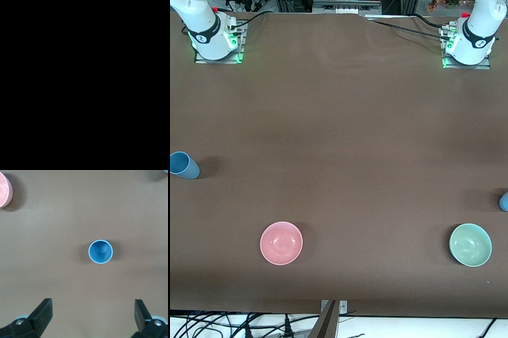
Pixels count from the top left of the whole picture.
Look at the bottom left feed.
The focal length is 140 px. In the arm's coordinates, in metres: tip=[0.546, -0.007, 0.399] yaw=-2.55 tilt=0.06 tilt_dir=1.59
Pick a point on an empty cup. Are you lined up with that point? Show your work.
Empty cup: at (100, 251)
Spot straight below the gripper: (103, 250)
Offset right in the image ≈ -0.011 m
Offset up in the image ≈ -0.006 m
Image right, in the arm's axes = (cos(yaw), sin(yaw)) = (cos(-2.55), sin(-2.55)) = (-0.830, -0.558)
Image up, in the arm's axes = (-sin(yaw), cos(yaw)) = (0.558, -0.830)
Move = offset right × image right + offset up × image up = -0.011 × (-0.830, -0.558) + (-0.006) × (0.558, -0.830) = (0.006, 0.011) m
Goal = tip + move = (0.546, -0.007) + (0.006, 0.011) = (0.552, 0.004) m
Length of the move = √(0.006² + 0.011²) = 0.013 m
Lined up (within 0.02 m)? 0.013 < 0.02, so yes
